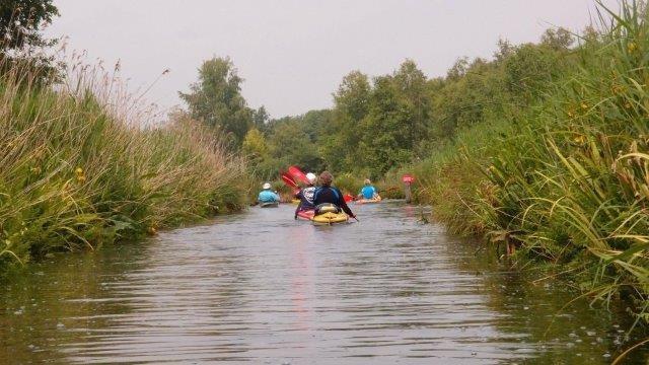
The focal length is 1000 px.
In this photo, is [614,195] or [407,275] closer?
[614,195]

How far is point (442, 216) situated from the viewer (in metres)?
17.1

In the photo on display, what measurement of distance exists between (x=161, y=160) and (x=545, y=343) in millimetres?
15877

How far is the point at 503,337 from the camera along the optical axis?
21.0ft

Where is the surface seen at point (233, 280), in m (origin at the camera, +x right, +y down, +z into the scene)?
(-0.95, 1.02, 10.41)

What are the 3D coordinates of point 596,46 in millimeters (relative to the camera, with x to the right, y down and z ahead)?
(2459, -1232, 9000)

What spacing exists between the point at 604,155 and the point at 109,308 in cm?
412

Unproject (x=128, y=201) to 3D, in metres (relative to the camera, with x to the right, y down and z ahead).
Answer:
(-3.23, 0.31, 16.41)

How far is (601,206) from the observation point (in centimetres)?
646

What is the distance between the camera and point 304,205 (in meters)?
25.2

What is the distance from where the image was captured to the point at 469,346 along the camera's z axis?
6066mm

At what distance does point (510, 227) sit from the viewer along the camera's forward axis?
37.2 ft

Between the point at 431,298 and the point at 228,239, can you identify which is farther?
the point at 228,239

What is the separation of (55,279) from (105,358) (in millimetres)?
4958

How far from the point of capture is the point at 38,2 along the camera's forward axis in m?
31.8

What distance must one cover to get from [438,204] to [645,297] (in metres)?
11.2

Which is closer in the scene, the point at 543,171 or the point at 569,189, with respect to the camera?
the point at 569,189

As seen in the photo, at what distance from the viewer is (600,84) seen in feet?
27.4

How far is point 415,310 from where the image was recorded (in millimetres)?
7684

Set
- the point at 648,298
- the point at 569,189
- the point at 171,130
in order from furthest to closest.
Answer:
the point at 171,130
the point at 569,189
the point at 648,298

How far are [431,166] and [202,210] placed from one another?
796 cm

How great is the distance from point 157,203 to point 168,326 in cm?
1223

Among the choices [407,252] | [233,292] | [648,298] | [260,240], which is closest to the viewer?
[648,298]
